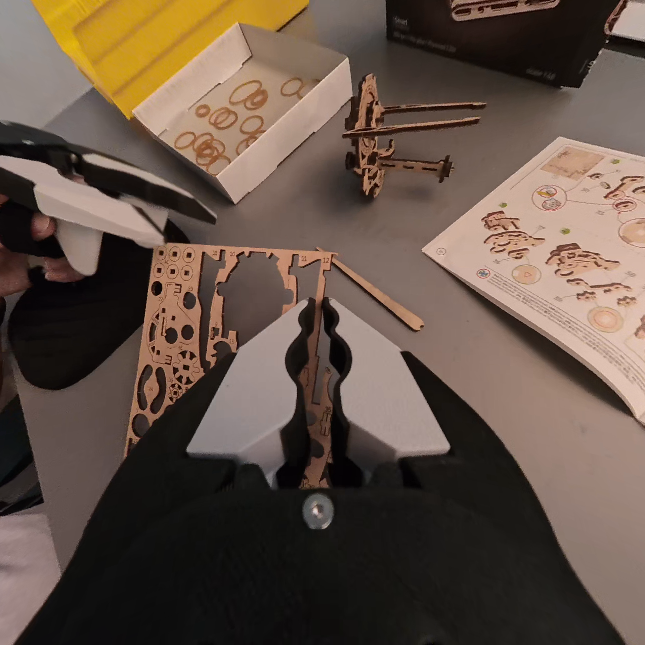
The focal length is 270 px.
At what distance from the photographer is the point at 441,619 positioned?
39 mm

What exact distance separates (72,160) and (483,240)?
0.304m

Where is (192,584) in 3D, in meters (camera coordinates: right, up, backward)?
(-0.020, -0.041, -0.042)

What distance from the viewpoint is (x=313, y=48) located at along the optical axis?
27.3 centimetres

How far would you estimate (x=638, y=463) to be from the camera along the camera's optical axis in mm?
136

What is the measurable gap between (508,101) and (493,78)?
0.113 feet

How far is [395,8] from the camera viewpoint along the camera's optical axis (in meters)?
0.268

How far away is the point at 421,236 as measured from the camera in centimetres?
20.8

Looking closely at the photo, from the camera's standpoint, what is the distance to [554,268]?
0.167 metres

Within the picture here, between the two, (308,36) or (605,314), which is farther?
(308,36)

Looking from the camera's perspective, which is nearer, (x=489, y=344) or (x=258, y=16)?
(x=489, y=344)

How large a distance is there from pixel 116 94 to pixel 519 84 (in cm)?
40.4

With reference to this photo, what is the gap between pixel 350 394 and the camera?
79 mm

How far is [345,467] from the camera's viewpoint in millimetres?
164

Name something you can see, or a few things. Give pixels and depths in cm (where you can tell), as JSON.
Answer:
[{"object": "open instruction booklet", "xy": [558, 261], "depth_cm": 16.8}, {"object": "yellow bin", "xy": [157, 42], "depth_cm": 28.9}, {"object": "white box", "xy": [289, 139], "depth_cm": 26.1}, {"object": "thin wooden parts sheet", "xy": [174, 331], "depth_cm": 18.2}, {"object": "partly built wooden model", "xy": [366, 139]}, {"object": "black box", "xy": [488, 42], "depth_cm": 23.5}]

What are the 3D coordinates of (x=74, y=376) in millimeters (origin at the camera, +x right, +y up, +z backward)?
(-212, -46, -231)

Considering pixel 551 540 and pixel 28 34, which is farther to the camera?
pixel 28 34

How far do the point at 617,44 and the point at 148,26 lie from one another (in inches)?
17.09
